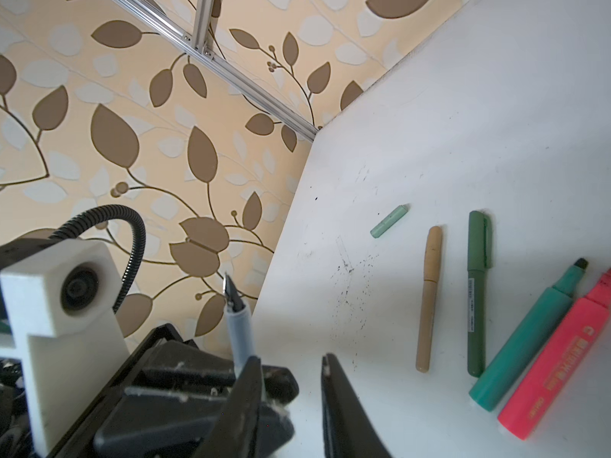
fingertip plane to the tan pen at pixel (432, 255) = 0.17 m.
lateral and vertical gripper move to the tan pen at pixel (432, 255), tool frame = 0.15 m right; 0.06 m down.
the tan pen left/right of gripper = Right.
